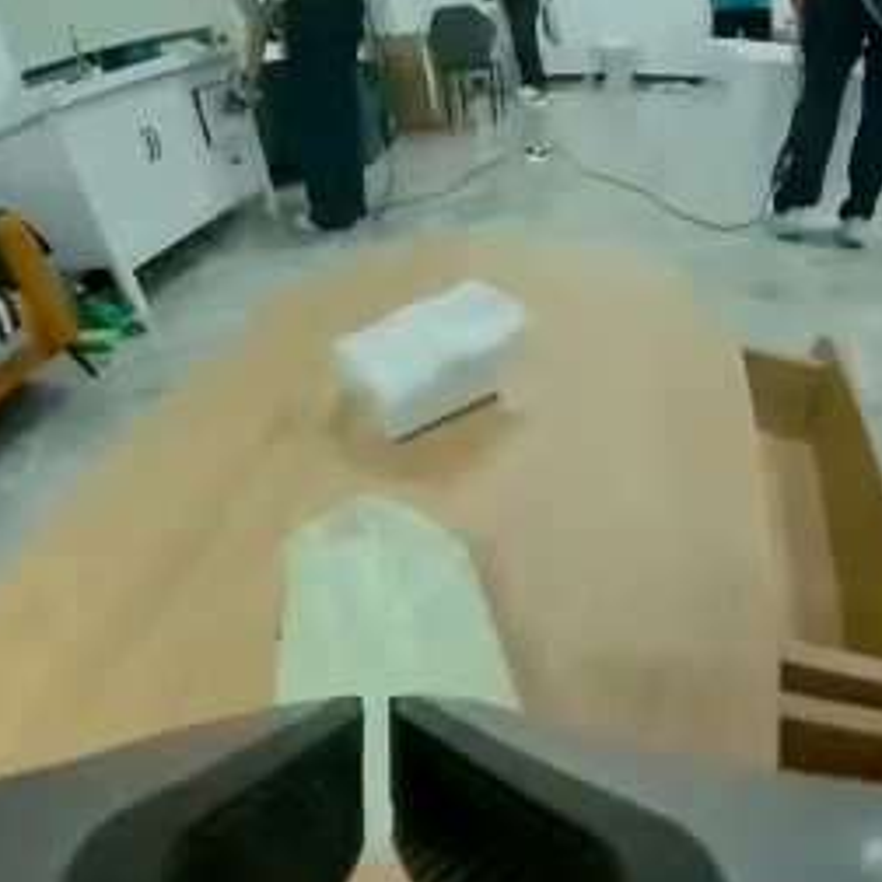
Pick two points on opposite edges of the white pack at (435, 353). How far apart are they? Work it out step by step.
Real span ≈ 8.2 cm
Endpoints: (413, 307), (463, 411)
Span in the image = sqrt((463 - 413)^2 + (411 - 307)^2) = 115 px
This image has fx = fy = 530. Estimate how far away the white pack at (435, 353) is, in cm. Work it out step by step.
Depth = focal length * real span / span in the image = 530 * 8.2 / 115 = 37.8 cm
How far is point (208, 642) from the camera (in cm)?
28.4
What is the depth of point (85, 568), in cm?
33.8
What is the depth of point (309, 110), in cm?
170.1
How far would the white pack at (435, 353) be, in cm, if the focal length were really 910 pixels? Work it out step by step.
Depth = focal length * real span / span in the image = 910 * 8.2 / 115 = 64.9 cm
